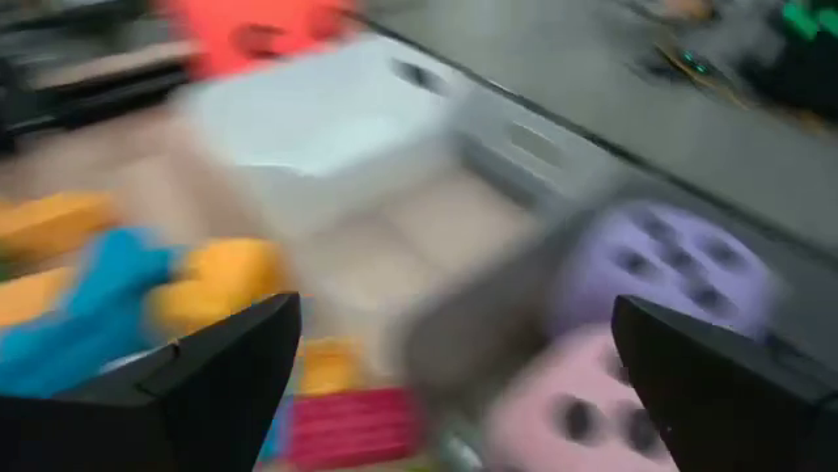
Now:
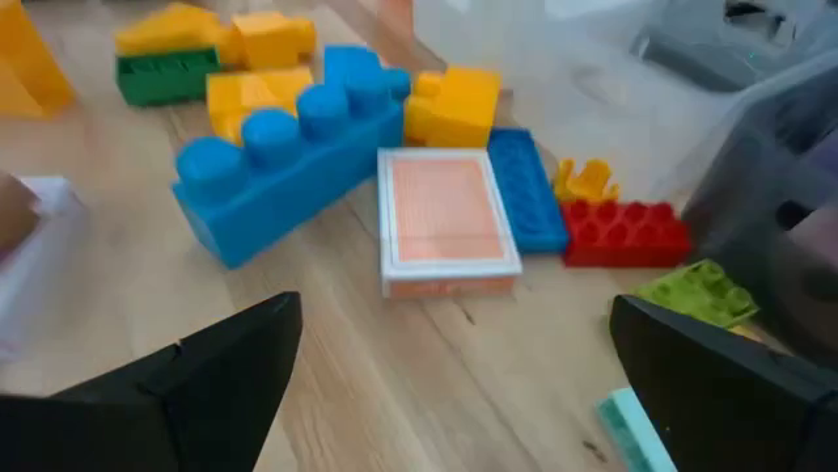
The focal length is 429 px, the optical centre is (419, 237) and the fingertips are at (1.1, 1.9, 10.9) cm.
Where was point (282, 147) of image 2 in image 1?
out of view
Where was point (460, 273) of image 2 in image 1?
out of view
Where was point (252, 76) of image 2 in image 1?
[12, 285]
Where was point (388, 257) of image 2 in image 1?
out of view
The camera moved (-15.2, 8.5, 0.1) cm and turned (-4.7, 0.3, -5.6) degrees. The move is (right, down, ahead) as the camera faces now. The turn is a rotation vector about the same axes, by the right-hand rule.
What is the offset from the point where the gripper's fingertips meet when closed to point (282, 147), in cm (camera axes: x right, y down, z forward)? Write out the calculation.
Match in image 1: out of view, so can't triangulate
Depth by eye ~ 20.1 cm
Right of the camera = (x - centre x) * depth / focal length = (282 - 419) * 20.1 / 429 = -6.4 cm
Down from the camera = (y - centre y) * depth / focal length = (147 - 237) * 20.1 / 429 = -4.2 cm
Offset = (right, down, depth) - fingertips = (-6.4, -4.2, 20.1) - (1.1, 1.9, 10.9) = (-7.5, -6.1, 9.2) cm
Between the fingers? no
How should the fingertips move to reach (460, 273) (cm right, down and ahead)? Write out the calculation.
Match in image 1: out of view, so can't triangulate
Depth by eye ~ 20.0 cm
Right of the camera = (x - centre x) * depth / focal length = (460 - 419) * 20.0 / 429 = 1.9 cm
Down from the camera = (y - centre y) * depth / focal length = (273 - 237) * 20.0 / 429 = 1.7 cm
Offset = (right, down, depth) - fingertips = (1.9, 1.7, 20.0) - (1.1, 1.9, 10.9) = (0.8, -0.2, 9.1) cm
Between the fingers? no
